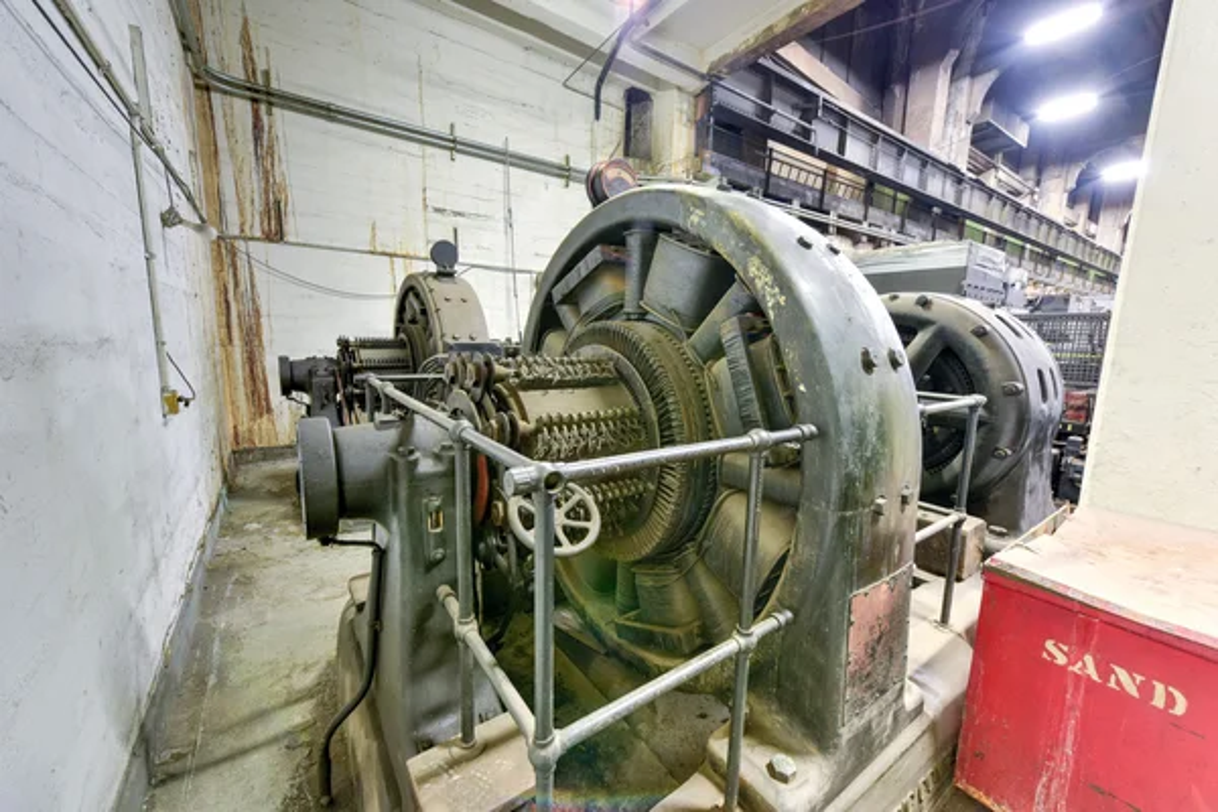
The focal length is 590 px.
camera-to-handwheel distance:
1.47 meters
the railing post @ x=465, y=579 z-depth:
1.58 meters
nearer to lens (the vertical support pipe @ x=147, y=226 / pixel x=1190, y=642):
pixel x=1190, y=642
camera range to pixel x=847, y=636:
1.66 meters
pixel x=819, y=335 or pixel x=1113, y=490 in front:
pixel x=819, y=335
